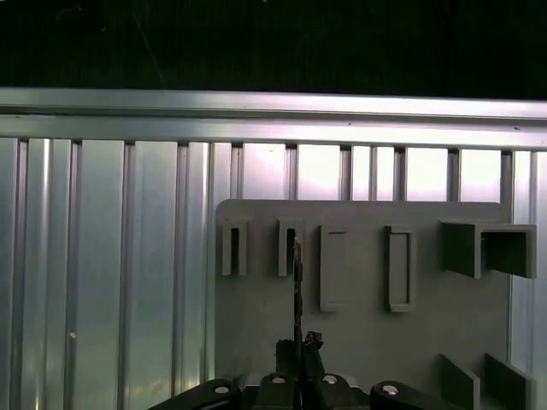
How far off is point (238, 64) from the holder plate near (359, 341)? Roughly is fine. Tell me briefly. About 93 cm.
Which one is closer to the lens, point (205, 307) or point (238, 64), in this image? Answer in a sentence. That would be point (205, 307).
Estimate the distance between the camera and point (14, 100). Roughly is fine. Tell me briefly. Approximately 24 cm.
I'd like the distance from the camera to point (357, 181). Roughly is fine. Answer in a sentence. The camera is 25 cm from point (357, 181).
